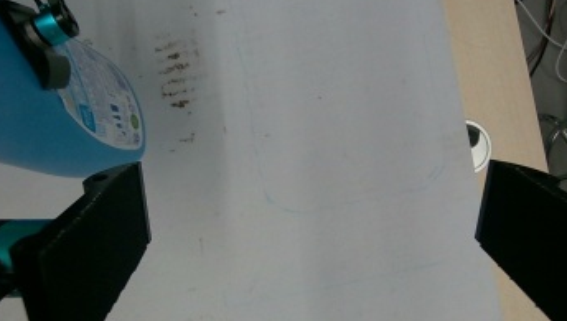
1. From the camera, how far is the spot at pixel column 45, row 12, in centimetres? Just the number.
15.5
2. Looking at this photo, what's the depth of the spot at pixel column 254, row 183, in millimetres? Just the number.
330
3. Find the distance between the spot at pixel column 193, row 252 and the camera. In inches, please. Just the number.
12.7
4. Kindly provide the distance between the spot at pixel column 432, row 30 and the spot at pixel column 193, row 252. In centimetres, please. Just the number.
31.1
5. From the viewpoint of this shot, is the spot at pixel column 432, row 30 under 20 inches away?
Yes
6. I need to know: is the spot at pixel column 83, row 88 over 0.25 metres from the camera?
No
